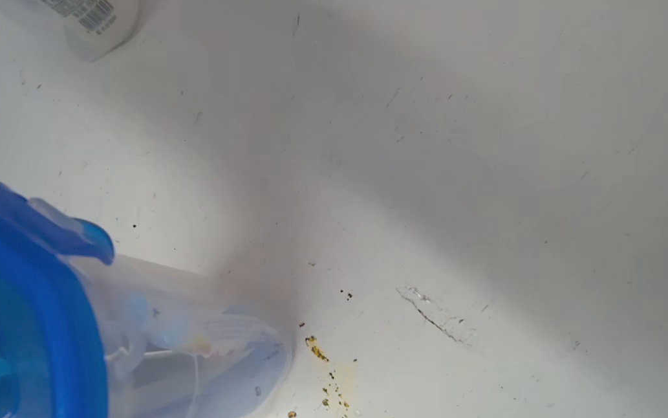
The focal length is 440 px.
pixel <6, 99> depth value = 28.2 centimeters
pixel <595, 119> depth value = 20.8 centimeters
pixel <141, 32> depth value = 26.7 centimeters
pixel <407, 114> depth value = 22.4 centimeters
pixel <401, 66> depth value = 23.0 centimeters
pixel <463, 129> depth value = 21.7 centimeters
